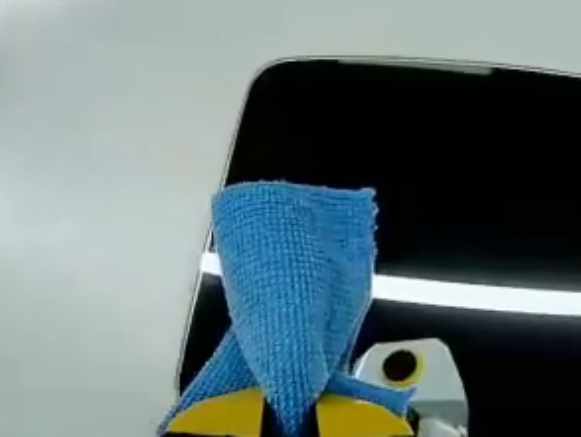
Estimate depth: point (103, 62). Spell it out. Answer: Twenty-two centimetres.
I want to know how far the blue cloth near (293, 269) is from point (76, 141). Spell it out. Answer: Sixteen centimetres.
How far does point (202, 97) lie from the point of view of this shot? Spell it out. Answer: Nineteen centimetres.
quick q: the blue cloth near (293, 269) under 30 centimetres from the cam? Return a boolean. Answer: True
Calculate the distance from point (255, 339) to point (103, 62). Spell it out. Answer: Twenty centimetres.
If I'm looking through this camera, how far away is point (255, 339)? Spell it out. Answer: Ten centimetres.
